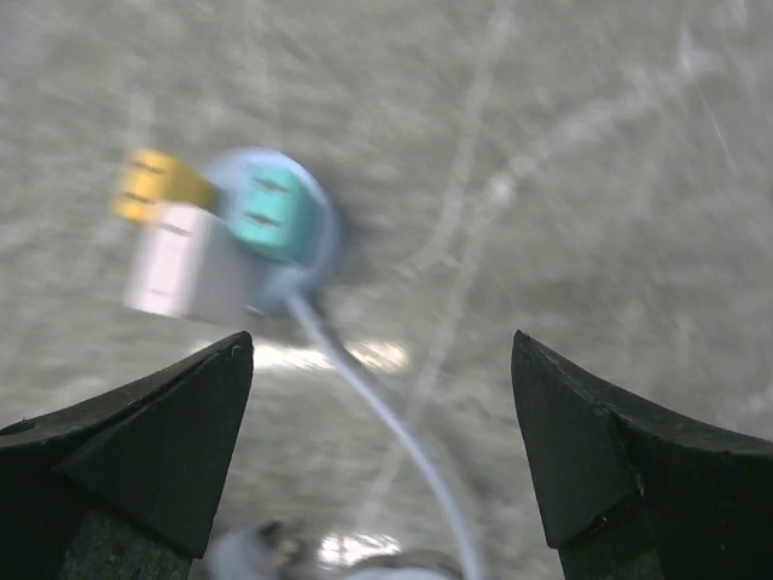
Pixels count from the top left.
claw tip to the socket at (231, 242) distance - 143 mm
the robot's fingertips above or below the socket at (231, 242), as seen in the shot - below
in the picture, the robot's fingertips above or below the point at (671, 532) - above
